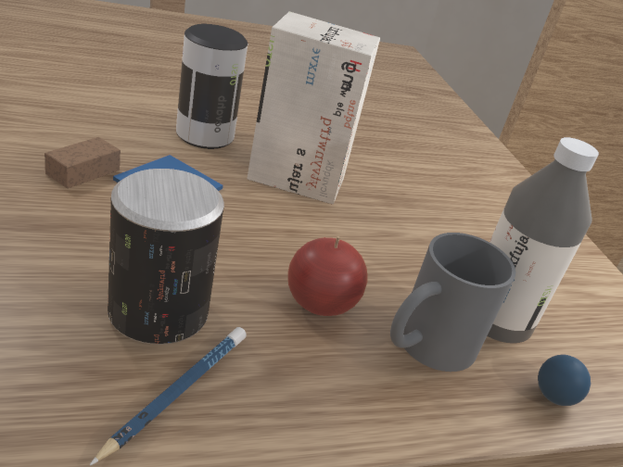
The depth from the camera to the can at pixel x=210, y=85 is sixty-eight centimetres.
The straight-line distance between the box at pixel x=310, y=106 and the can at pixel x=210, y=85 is twelve centimetres.
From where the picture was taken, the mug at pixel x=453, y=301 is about forty-seven centimetres away.
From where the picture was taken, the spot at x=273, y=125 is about sixty-five centimetres away.
